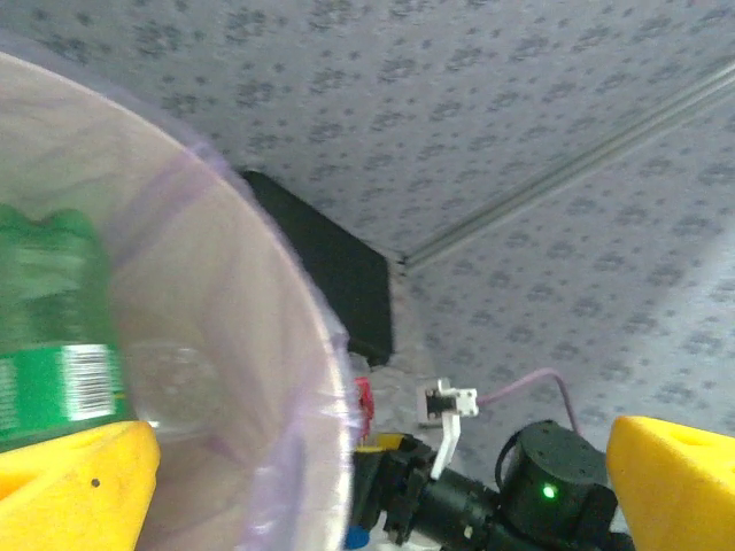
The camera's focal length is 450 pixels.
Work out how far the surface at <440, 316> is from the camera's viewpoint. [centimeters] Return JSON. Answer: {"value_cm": 97.4}
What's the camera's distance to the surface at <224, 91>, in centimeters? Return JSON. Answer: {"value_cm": 51.5}
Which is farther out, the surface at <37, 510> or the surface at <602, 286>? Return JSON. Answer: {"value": "surface at <602, 286>"}
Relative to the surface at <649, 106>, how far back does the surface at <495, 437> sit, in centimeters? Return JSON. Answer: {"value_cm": 11.2}
